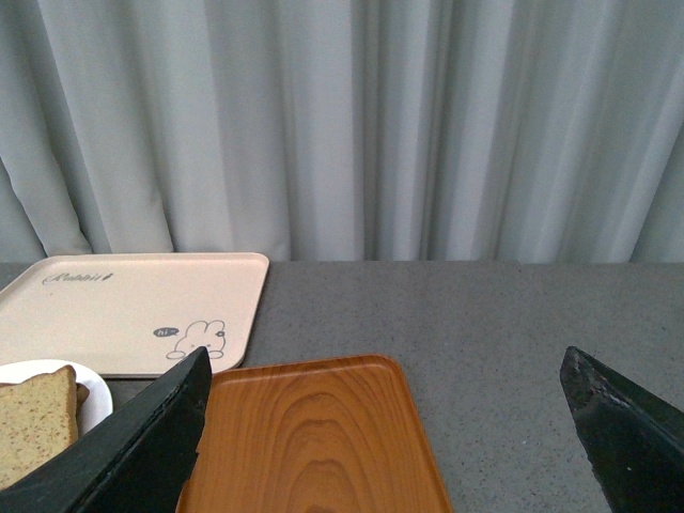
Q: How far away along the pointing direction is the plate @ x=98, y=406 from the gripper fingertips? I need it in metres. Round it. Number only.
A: 0.21
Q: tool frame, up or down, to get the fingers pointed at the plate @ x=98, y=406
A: down
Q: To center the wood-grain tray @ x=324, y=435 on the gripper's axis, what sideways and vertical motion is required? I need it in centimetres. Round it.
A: 3 to the left, 28 down
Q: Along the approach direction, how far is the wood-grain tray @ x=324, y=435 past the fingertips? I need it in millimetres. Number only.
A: 197
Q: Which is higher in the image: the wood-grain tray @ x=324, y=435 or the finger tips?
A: the finger tips
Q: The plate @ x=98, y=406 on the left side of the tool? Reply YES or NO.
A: YES
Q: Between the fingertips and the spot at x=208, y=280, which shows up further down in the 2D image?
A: the fingertips
